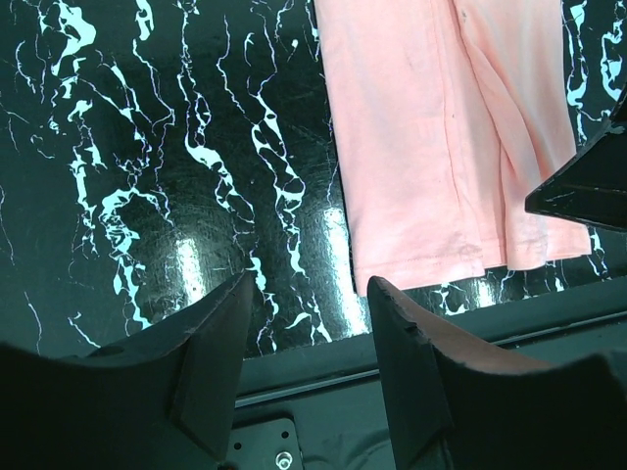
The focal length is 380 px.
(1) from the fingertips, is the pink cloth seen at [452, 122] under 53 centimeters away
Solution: Yes
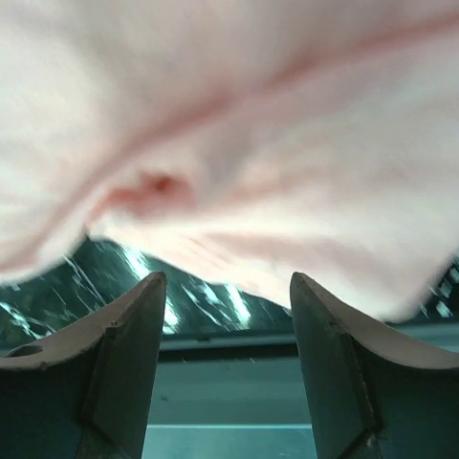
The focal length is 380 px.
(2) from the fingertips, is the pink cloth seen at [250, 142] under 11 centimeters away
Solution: Yes
